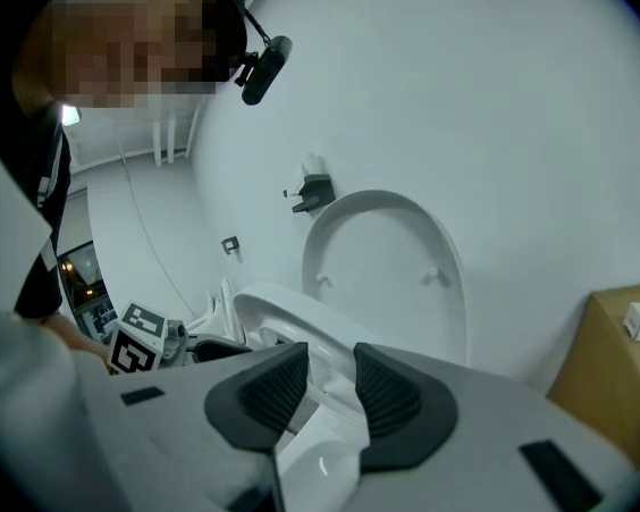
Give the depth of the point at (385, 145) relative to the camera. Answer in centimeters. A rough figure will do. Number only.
41
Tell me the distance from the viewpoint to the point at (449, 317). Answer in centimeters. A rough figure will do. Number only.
24
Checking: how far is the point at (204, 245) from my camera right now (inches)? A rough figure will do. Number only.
87
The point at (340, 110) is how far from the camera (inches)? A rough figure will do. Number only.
18
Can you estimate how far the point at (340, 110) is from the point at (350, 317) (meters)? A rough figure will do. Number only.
0.62
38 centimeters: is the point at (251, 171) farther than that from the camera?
yep
